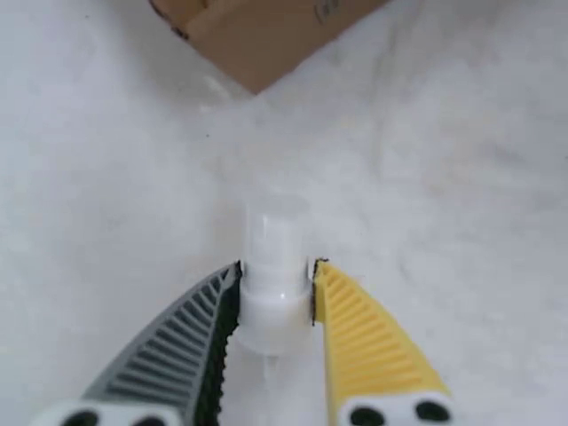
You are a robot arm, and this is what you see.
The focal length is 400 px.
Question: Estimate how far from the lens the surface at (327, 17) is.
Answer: 5.1 inches

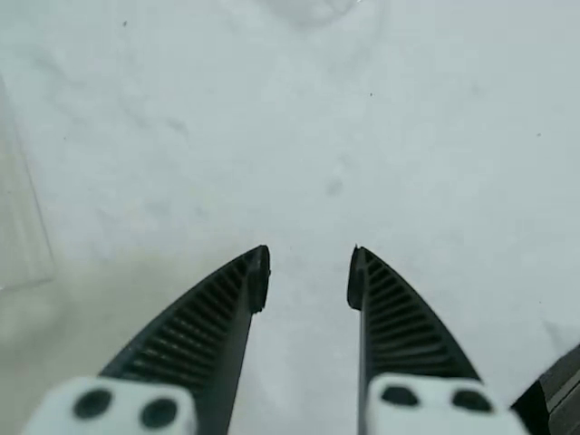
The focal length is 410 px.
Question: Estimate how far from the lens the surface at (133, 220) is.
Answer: 7.5 inches

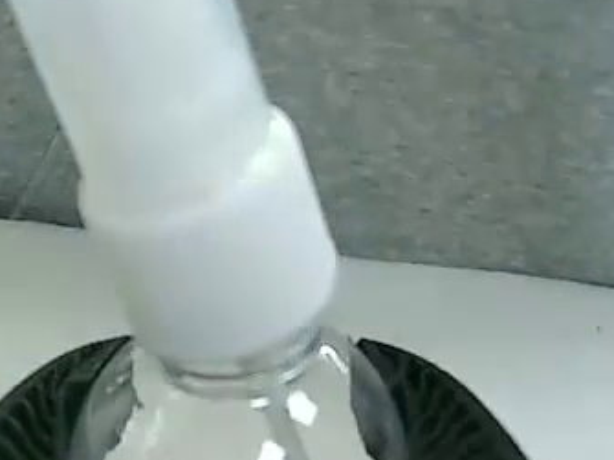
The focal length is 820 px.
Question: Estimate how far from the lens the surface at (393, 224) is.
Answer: 12.3 inches

